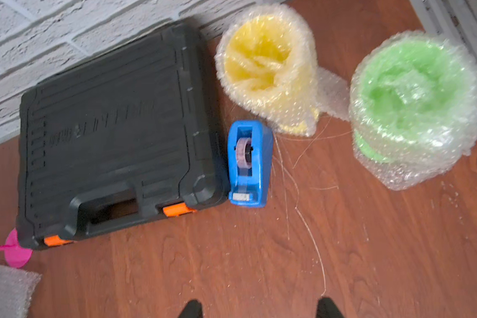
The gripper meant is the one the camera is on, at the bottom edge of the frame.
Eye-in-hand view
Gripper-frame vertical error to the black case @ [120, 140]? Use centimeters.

Down 8.7 cm

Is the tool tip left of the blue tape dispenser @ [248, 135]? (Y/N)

N

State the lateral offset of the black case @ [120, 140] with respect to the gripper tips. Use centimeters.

Left 22.1 cm

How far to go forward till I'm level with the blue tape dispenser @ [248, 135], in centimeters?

32.9 cm

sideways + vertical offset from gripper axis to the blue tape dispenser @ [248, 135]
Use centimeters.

Left 2.2 cm / down 7.4 cm

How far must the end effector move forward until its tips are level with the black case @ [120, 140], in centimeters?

33.6 cm

